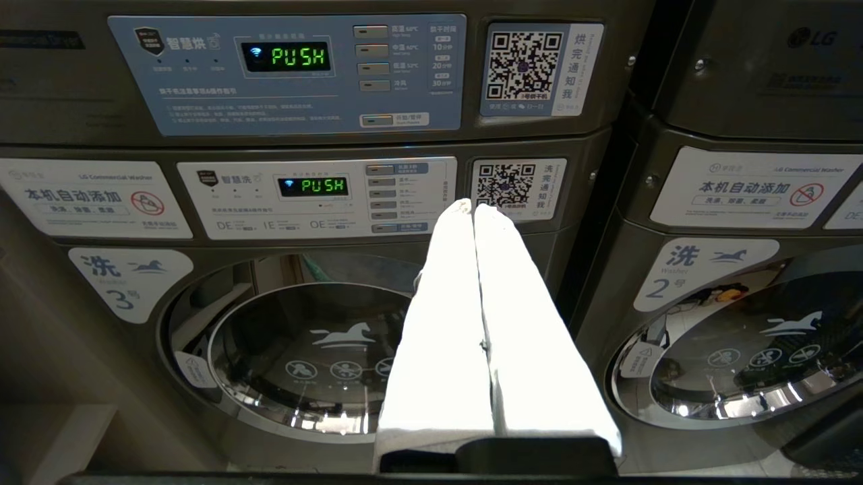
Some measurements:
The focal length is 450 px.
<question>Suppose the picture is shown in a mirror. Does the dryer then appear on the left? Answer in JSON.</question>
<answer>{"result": "no"}</answer>
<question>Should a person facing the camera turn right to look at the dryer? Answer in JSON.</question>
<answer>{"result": "yes"}</answer>
